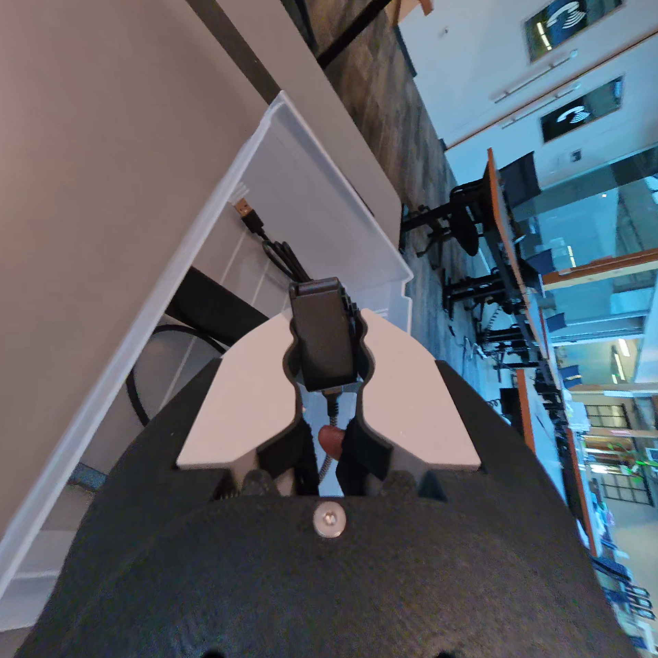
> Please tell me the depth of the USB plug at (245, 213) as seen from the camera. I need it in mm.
260 millimeters
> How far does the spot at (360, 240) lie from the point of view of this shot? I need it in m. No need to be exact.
0.29 meters
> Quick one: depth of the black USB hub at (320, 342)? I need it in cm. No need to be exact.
11 centimeters
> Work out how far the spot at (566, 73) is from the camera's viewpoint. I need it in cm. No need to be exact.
333 centimeters
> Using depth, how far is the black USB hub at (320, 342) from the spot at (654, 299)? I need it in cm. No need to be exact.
766 centimeters
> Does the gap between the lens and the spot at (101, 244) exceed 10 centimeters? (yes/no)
yes
